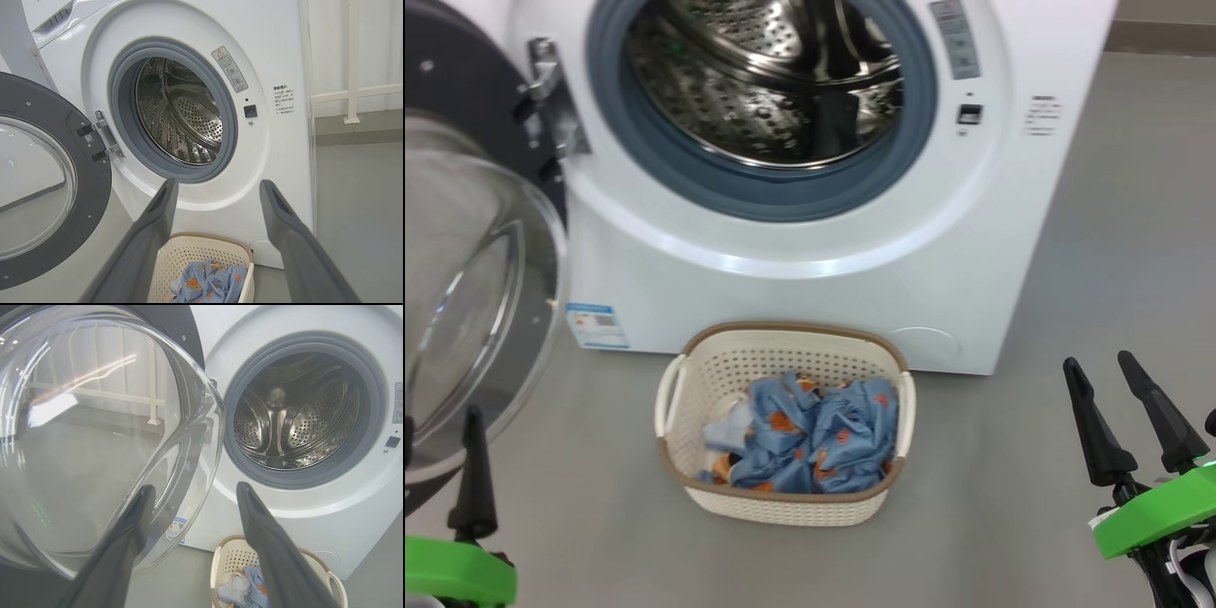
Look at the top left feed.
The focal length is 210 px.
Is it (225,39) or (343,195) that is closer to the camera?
(225,39)

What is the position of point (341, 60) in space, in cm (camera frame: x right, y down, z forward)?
(63.6, -41.5, 89.3)

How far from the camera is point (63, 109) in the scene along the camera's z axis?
18.40 inches

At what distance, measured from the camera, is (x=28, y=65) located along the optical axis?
1.414 m

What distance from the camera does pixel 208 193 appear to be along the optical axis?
52.1 centimetres

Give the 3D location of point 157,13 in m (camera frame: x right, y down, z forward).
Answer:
(-0.075, -0.233, 0.348)

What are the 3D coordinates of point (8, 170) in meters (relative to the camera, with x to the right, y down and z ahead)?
(-0.403, 0.041, 0.435)

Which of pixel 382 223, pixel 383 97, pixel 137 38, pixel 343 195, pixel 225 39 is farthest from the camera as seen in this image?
pixel 383 97

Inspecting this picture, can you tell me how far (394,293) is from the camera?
417 millimetres

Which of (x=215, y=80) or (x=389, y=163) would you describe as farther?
(x=389, y=163)

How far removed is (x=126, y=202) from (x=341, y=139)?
98.9cm

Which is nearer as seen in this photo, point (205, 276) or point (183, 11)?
point (183, 11)

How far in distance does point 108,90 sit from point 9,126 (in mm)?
202

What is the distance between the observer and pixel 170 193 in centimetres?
8.8

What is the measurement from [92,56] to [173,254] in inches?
21.59

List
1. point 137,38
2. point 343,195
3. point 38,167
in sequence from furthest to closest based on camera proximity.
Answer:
1. point 343,195
2. point 38,167
3. point 137,38

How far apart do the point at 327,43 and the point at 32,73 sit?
1.814 meters

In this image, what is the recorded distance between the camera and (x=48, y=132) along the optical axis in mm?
448

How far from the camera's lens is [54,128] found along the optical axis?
45.6 centimetres

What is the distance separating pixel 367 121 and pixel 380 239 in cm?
68.3

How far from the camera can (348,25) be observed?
0.820 metres

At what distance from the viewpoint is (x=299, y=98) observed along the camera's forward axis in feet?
0.999

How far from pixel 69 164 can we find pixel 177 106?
422mm
